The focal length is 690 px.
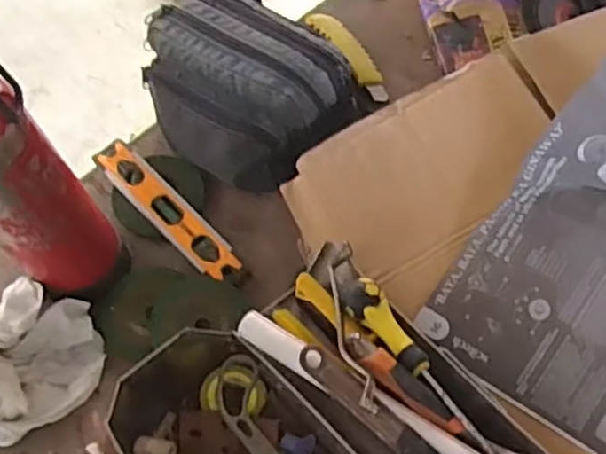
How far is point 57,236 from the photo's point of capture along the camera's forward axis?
637 millimetres

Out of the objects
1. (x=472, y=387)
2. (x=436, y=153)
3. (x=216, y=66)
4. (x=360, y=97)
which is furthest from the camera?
(x=360, y=97)

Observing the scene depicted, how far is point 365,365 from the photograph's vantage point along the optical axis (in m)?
0.549

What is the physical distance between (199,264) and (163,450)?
197 millimetres

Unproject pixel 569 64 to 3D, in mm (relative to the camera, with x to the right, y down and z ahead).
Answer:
(264, -160, 671)

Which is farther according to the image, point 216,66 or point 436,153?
point 216,66

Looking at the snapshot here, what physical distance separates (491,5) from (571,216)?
1.195 feet

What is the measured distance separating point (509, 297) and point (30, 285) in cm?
45.0

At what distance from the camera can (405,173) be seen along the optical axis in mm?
664

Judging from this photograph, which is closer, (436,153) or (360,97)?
(436,153)

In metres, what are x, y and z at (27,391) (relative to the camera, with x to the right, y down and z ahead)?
(-0.258, 0.158, 0.674)

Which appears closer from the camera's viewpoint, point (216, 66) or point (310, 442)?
point (310, 442)

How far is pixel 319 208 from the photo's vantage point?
696 millimetres

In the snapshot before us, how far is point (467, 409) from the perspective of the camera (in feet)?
1.780

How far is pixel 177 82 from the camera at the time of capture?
0.751 metres

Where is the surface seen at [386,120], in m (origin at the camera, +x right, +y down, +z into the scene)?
(0.086, -0.105, 0.693)

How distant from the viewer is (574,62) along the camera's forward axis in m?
0.672

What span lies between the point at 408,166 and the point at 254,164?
0.179m

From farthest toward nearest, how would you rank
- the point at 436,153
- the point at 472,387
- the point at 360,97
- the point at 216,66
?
the point at 360,97
the point at 216,66
the point at 436,153
the point at 472,387

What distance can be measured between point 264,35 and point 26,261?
0.319 m

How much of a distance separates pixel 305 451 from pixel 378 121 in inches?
12.97

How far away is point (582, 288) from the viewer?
0.582 metres

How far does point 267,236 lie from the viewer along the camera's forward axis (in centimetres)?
75.4
